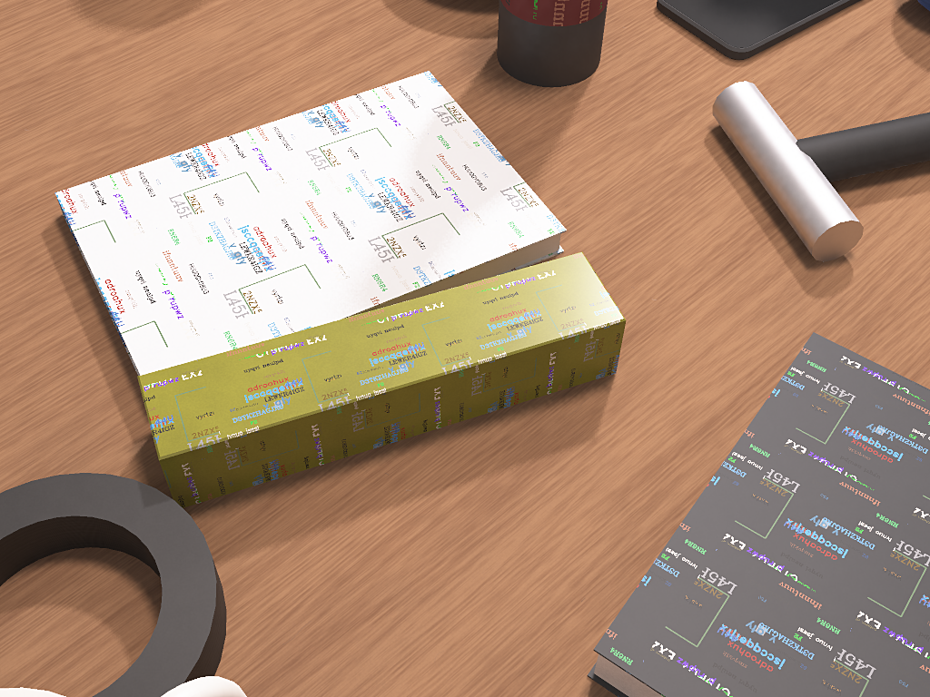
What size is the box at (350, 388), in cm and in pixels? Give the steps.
Actual size ≈ 19.6 cm
Edges: (155, 443), (620, 313)
Size in the image = √((620 - 155)² + (443 - 313)²) = 483 px
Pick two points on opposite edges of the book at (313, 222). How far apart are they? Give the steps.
Actual size ≈ 20.7 cm
Edges: (99, 292), (505, 160)
Size in the image = √((505 - 99)² + (292 - 160)²) = 427 px
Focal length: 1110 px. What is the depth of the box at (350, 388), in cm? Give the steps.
Distance = focal length × actual size / size in the image = 1110 × 19.6 / 483 = 45.0 cm
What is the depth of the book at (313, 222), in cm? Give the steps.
Distance = focal length × actual size / size in the image = 1110 × 20.7 / 427 = 53.8 cm
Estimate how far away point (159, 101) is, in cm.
61.0
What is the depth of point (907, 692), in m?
0.377
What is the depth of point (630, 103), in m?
0.615
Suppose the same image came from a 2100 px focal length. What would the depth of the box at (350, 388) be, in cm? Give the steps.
Distance = focal length × actual size / size in the image = 2100 × 19.6 / 483 = 85.2 cm
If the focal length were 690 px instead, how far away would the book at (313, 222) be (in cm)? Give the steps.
Distance = focal length × actual size / size in the image = 690 × 20.7 / 427 = 33.4 cm
